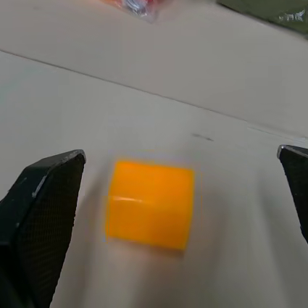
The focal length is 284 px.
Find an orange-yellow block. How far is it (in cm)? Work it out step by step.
Location: (148, 203)
Edge pixels: (107, 199), (192, 211)
Apparent span = √((192 − 107)² + (211 − 199)²) = 86 px
True span ≈ 3.0 cm
Depth = focal length × true span / apparent span = 284 × 3.0 / 86 = 9.9 cm
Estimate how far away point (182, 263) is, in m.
0.11
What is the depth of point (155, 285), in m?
0.10
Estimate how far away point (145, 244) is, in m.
0.11
